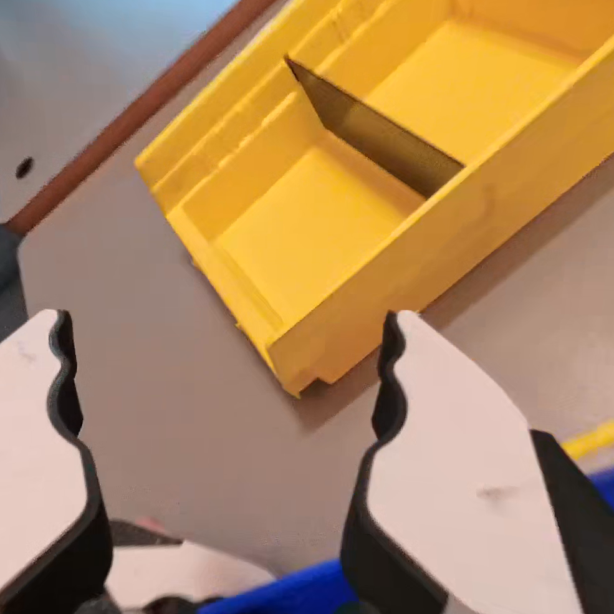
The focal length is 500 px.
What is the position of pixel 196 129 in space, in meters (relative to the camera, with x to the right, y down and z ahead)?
(-0.089, -0.133, 0.385)

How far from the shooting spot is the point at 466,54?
0.422 metres

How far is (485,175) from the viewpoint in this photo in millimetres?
261

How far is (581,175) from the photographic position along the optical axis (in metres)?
0.335

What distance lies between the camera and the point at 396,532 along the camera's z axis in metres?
0.070

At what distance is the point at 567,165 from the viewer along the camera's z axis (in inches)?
12.27

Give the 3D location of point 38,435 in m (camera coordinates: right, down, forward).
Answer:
(-0.046, 0.022, 0.077)

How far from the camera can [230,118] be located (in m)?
0.391

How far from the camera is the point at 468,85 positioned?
1.335 feet

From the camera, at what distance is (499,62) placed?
406 mm

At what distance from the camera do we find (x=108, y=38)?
0.687m
